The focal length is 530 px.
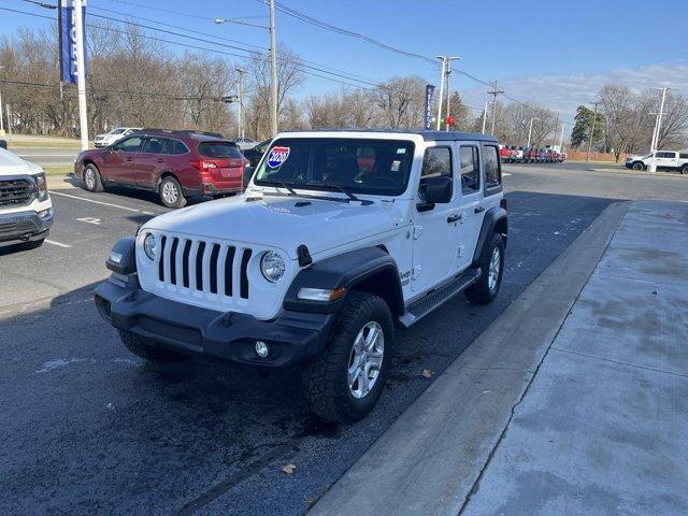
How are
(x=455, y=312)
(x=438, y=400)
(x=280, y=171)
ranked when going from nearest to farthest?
(x=438, y=400) < (x=280, y=171) < (x=455, y=312)

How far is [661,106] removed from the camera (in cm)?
5619

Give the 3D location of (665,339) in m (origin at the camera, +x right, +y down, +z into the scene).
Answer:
(3.04, 0.77, 4.98)

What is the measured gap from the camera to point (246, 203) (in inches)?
157

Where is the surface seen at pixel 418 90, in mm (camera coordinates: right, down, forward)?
(10495, -23482, 73938)

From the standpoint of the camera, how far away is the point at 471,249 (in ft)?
18.2

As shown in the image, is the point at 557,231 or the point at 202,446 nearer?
the point at 202,446

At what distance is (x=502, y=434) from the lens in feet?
10.7

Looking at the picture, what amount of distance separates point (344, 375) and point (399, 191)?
161 centimetres

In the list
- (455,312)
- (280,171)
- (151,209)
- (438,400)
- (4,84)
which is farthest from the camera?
(4,84)

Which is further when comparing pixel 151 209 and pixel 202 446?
pixel 151 209

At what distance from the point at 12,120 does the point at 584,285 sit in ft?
258

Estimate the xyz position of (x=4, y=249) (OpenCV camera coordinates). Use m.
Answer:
(-4.91, -0.12, 7.62)

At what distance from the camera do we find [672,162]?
50.7m

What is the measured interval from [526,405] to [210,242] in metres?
2.40

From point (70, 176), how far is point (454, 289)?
1490 centimetres

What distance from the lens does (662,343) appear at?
4863 mm

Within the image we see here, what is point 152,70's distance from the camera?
59625mm

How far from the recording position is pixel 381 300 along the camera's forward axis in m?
3.49

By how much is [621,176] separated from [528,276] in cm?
3781

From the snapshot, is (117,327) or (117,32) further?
(117,32)

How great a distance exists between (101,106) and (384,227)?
65705 millimetres

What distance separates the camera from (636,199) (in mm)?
21219
